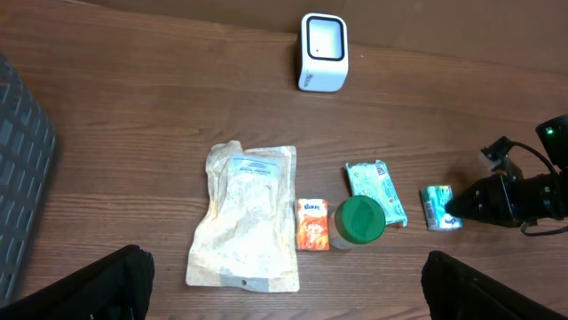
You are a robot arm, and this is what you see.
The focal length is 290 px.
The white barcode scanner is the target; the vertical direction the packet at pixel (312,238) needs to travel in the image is up.
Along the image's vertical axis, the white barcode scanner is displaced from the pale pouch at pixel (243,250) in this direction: up.
